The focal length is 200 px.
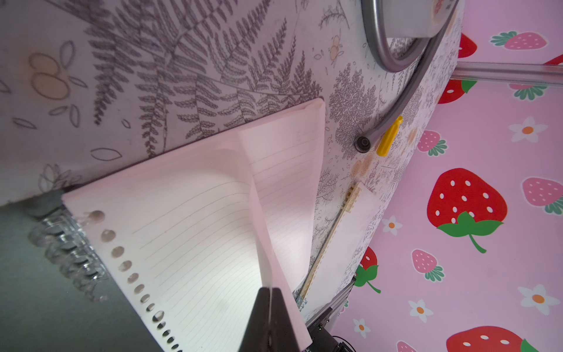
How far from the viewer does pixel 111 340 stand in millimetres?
121

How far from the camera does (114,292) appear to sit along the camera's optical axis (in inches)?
4.28

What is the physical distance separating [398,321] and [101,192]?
0.84m

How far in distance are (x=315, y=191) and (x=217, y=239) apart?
13.2cm

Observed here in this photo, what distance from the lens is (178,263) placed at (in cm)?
12.8

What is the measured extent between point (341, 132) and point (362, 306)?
0.71 m

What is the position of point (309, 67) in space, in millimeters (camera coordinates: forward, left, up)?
(153, -27, 84)

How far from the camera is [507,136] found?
1.707 feet

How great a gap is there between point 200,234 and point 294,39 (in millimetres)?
138

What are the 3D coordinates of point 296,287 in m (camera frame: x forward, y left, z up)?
(0.307, -0.033, -0.153)

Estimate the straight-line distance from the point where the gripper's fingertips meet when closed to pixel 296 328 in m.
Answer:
0.06

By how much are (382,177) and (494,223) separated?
14.47 inches

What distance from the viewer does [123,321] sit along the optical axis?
4.69 inches

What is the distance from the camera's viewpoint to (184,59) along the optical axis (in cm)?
9.4

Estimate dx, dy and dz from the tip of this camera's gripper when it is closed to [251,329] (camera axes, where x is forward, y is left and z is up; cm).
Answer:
(-2.7, 0.8, 0.3)

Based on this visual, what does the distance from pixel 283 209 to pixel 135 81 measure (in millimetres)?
151

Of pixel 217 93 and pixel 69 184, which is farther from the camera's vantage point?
pixel 217 93

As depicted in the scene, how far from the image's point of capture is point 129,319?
0.12 metres

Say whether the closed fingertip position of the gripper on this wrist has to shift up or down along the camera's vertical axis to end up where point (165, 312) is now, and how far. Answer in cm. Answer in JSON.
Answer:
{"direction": "down", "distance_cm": 3.3}

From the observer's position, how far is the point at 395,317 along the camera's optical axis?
25.31 inches

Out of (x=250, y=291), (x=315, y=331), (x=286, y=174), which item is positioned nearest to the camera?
(x=286, y=174)

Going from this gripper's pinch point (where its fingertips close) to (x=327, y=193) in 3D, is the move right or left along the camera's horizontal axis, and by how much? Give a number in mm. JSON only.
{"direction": "right", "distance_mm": 72}

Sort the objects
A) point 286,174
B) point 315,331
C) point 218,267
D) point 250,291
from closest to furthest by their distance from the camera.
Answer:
point 218,267, point 286,174, point 250,291, point 315,331

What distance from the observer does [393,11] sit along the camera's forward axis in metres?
0.17

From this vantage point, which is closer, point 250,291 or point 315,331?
point 250,291

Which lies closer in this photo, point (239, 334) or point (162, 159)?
point (162, 159)

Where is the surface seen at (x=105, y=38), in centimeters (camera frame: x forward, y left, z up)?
(7.4, 6.4, 5.1)
